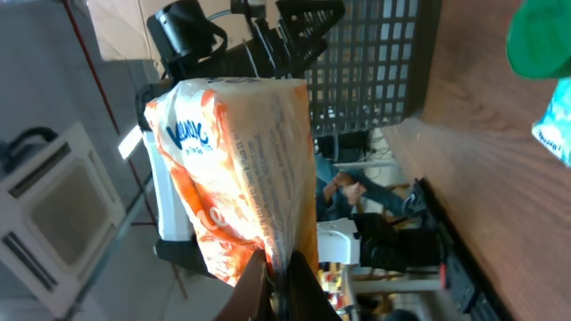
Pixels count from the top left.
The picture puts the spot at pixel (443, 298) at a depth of 46.0 cm.
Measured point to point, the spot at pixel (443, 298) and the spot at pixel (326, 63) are 44.1 cm apart.
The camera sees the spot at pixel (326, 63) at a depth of 52.6 cm.
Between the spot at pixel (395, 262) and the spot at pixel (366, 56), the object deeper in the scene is the spot at pixel (366, 56).
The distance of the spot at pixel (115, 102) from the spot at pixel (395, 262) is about 362.5 cm.
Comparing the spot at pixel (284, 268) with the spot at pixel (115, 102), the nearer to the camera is the spot at pixel (284, 268).
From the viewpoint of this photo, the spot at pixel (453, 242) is 45.7 cm away.
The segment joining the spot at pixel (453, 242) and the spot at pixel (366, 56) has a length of 34.8 cm.
